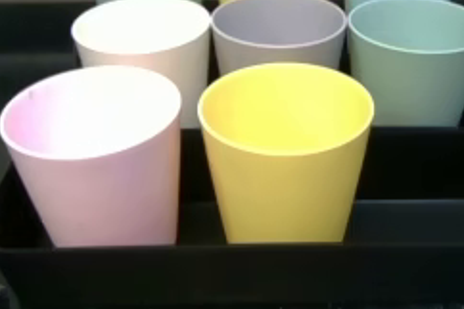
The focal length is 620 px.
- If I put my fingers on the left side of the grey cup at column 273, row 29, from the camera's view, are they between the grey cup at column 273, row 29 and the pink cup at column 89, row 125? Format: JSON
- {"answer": "yes"}
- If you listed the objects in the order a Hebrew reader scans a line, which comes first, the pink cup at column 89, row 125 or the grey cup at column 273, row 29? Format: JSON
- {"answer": "the grey cup"}
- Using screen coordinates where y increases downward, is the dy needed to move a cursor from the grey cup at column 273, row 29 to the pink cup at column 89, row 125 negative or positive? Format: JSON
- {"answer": "positive"}
